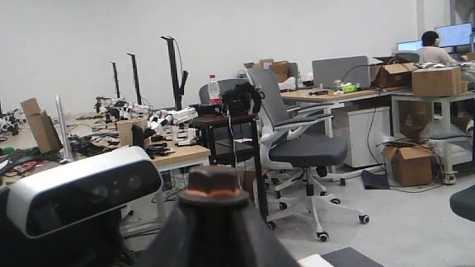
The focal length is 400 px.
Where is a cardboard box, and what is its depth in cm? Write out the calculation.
Position in the image: (387, 75)
Edges: (391, 87), (395, 64)
Span in the image = √((395 - 391)² + (87 - 64)²) = 23 px
Real span ≈ 20.7 cm
Distance = focal length × real span / span in the image = 400 × 20.7 / 23 = 360.0 cm
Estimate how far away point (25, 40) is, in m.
4.21
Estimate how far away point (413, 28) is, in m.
5.09
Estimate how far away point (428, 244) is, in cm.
223.1
